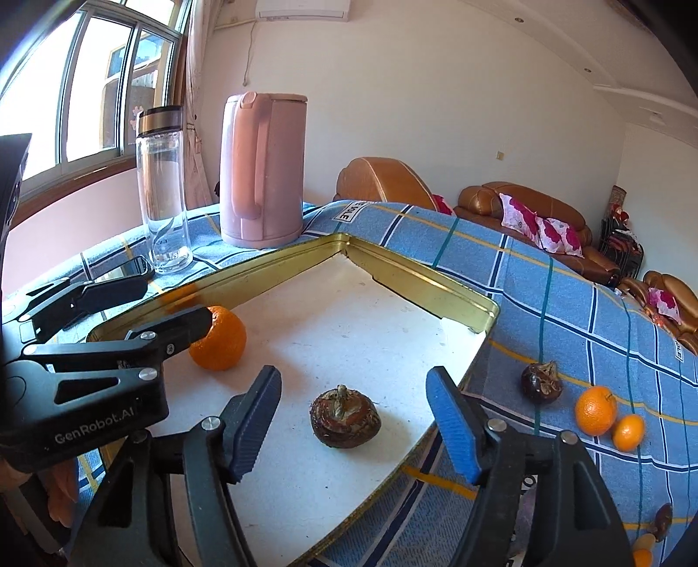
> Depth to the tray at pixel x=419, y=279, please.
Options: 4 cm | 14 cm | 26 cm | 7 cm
26 cm
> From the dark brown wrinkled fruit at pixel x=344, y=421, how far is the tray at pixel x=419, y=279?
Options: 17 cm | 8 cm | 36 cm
17 cm
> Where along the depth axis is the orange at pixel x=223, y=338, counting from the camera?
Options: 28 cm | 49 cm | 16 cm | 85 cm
16 cm
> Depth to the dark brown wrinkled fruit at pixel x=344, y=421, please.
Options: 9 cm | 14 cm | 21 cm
14 cm
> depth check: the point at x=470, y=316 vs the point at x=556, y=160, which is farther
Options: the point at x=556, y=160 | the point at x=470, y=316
the point at x=556, y=160
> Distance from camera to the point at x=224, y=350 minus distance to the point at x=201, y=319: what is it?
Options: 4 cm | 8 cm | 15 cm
4 cm
